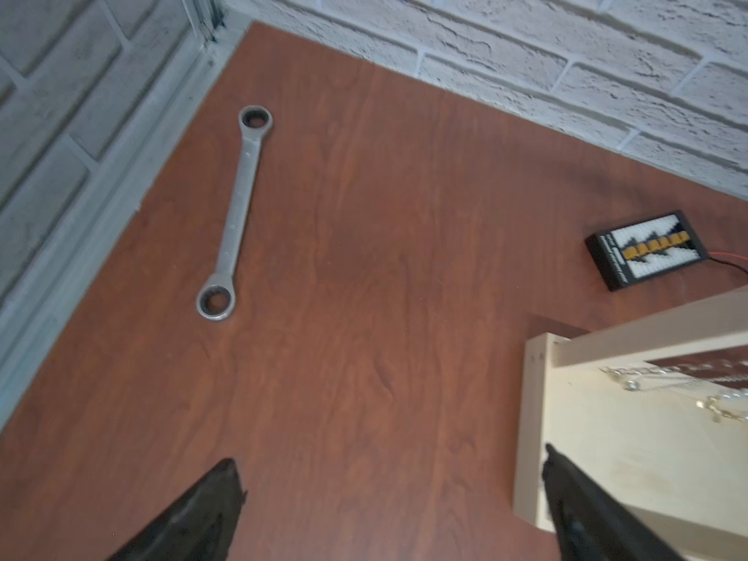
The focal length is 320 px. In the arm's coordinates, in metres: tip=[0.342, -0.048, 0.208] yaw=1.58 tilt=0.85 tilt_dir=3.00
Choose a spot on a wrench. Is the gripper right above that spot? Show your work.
Wrench: pixel (216, 298)
Spot straight below the gripper: (358, 437)
Error right in the picture ≈ -0.137 m
Error up in the picture ≈ 0.114 m
Picture right, in the arm's axes = (cos(yaw), sin(yaw)) = (cos(1.58), sin(1.58)) = (-0.009, 1.000)
Picture up, in the arm's axes = (-sin(yaw), cos(yaw)) = (-1.000, -0.009)
Move = error right × picture right + error up × picture up = -0.137 × (-0.009, 1.000) + 0.114 × (-1.000, -0.009) = (-0.113, -0.138) m
Target = tip + move = (0.342, -0.048) + (-0.113, -0.138) = (0.229, -0.186) m
Distance to move = √((-0.113)² + (-0.138)²) = 0.178 m
Lined up (within 0.02 m)? 0.178 ≥ 0.02, so no
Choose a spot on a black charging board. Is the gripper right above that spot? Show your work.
Black charging board: pixel (640, 250)
Spot straight below the gripper: (358, 437)
Error right in the picture ≈ 0.326 m
Error up in the picture ≈ 0.187 m
Picture right, in the arm's axes = (cos(yaw), sin(yaw)) = (cos(1.58), sin(1.58)) = (-0.009, 1.000)
Picture up, in the arm's axes = (-sin(yaw), cos(yaw)) = (-1.000, -0.009)
Move = error right × picture right + error up × picture up = 0.326 × (-0.009, 1.000) + 0.187 × (-1.000, -0.009) = (-0.190, 0.324) m
Target = tip + move = (0.342, -0.048) + (-0.190, 0.324) = (0.152, 0.276) m
Distance to move = √((-0.190)² + 0.324²) = 0.376 m
Lined up (within 0.02 m)? 0.376 ≥ 0.02, so no
